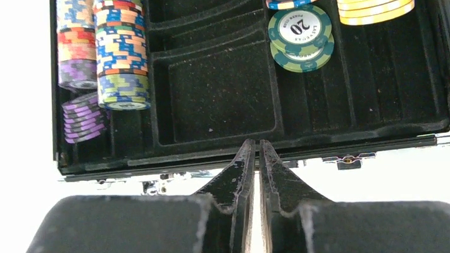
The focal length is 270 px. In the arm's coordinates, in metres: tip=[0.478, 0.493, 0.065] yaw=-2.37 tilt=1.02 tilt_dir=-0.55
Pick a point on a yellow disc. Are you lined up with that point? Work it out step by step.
Yellow disc: pixel (392, 14)
Going straight down, the gripper lands at: (284, 141)
Offset right in the image ≈ 0.070 m
Offset up in the image ≈ 0.068 m
Image right, in the arm's axes = (cos(yaw), sin(yaw)) = (cos(-2.37), sin(-2.37)) = (-0.717, -0.697)
Image up, in the arm's axes = (-sin(yaw), cos(yaw)) = (0.697, -0.717)
Move = offset right · image right + offset up · image up = 0.070 · (-0.717, -0.697) + 0.068 · (0.697, -0.717) = (-0.003, -0.098) m
Target = tip + move = (0.478, 0.493) + (-0.003, -0.098) = (0.475, 0.395) m
Length of the move = √((-0.003)² + (-0.098)²) = 0.098 m
Lined up (within 0.02 m)? 0.098 ≥ 0.02, so no
